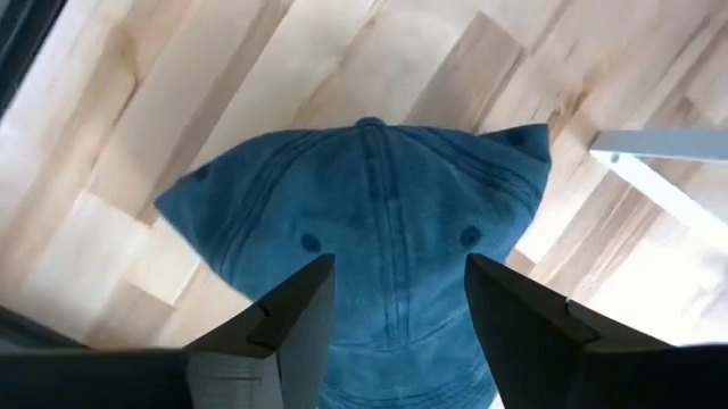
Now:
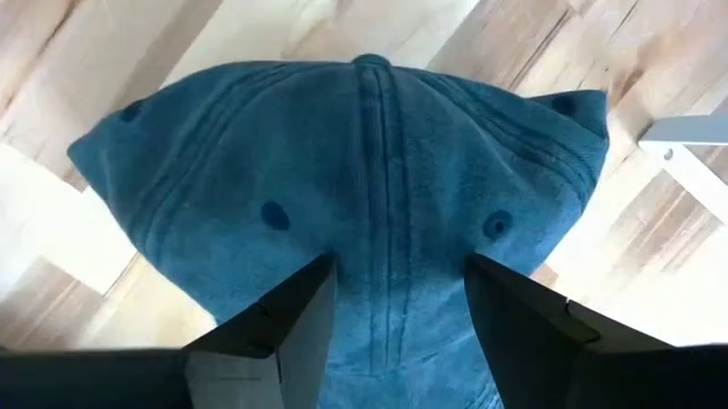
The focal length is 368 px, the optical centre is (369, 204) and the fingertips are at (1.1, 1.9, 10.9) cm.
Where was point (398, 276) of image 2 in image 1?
[401, 279]
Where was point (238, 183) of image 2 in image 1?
[285, 222]
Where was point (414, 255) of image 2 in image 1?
[412, 263]
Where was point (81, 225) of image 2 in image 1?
[151, 252]
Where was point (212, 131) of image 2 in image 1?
[265, 187]
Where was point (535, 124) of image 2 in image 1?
[493, 158]
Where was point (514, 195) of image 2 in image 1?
[479, 214]
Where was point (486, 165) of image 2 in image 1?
[456, 196]
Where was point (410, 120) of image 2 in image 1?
[400, 172]
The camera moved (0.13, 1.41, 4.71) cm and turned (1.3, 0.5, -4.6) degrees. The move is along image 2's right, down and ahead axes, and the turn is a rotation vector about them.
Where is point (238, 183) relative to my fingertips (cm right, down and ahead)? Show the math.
Match in image 1: (285, 222)
Lens distortion: small
With the camera's turn undone = (285, 222) rotated by (-1.3, -0.5, 4.6) degrees = (280, 223)
Shift in x = 280 - 238 = 42 px
Pixels from centre = 280 - 369 = -89 px
Depth = (focal length * move right - pixels from centre * move ahead) / shift = (368 * 0.13 - (-89) * 4.71) / 42 = (47.84 - (-419.19)) / 42 = 467.03 / 42 = 11.1 cm
Right of the camera = (x - centre x) * depth / focal length = (238 - 369) * 11.1 / 368 = -4.0 cm
Down from the camera = (y - centre y) * depth / focal length = (183 - 204) * 11.1 / 368 = -0.6 cm
From the fingertips = (right, down, depth) - fingertips = (-4.0, -0.6, 11.1) - (1.1, 1.9, 10.9) = (-5.1, -2.5, 0.2) cm
Is that point where the fingertips would close? no
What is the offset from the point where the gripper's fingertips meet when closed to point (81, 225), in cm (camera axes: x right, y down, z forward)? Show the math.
Match in image 1: (151, 252)
Lens distortion: small
With the camera's turn undone = (151, 252) rotated by (-1.3, -0.5, 4.6) degrees = (143, 243)
Shift in x = 143 - 81 = 62 px
Pixels from centre = 143 - 369 = -226 px
Depth = (focal length * move right - pixels from centre * move ahead) / shift = (368 * 0.13 - (-226) * 4.71) / 62 = (47.84 - (-1064.46)) / 62 = 1112.3 / 62 = 17.9 cm
Right of the camera: about -14.2 cm
Down from the camera: about 1.0 cm
From the fingertips = (right, down, depth) - fingertips = (-14.2, 1.0, 17.9) - (1.1, 1.9, 10.9) = (-15.3, -0.9, 7.0) cm
Is that point where the fingertips would close? no
